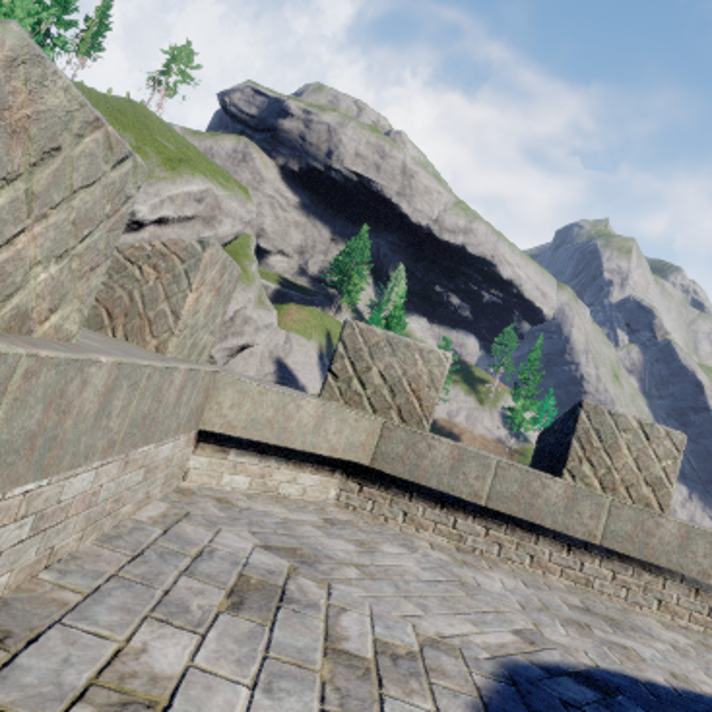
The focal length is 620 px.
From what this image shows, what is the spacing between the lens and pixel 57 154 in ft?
7.77

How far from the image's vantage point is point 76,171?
2.55 meters

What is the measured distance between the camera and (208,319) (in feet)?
18.3

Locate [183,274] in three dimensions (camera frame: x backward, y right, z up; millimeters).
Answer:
(-4863, -1340, 663)

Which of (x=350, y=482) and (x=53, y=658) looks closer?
(x=53, y=658)

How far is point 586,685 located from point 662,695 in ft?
2.24

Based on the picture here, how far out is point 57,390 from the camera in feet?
8.23

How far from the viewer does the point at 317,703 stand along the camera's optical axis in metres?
2.79

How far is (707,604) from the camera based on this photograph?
709 cm

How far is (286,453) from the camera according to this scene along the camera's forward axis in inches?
256

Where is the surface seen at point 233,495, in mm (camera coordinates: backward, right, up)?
(-5951, -1113, -1243)

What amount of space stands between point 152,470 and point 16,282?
2335 millimetres

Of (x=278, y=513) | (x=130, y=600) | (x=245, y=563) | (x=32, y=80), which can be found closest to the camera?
(x=32, y=80)

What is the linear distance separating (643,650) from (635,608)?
1898 mm

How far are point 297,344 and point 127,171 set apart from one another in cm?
6410

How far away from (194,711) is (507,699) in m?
1.82

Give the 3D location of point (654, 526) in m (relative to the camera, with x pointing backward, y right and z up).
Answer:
(-7.05, 3.35, -1.86)

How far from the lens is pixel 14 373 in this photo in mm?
2146

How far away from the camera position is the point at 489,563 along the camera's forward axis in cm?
681

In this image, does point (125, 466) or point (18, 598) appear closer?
point (18, 598)

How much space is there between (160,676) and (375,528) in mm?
4129

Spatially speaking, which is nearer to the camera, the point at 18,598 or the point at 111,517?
the point at 18,598

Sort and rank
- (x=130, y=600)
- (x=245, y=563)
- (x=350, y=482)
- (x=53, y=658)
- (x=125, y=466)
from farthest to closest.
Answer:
1. (x=350, y=482)
2. (x=245, y=563)
3. (x=125, y=466)
4. (x=130, y=600)
5. (x=53, y=658)
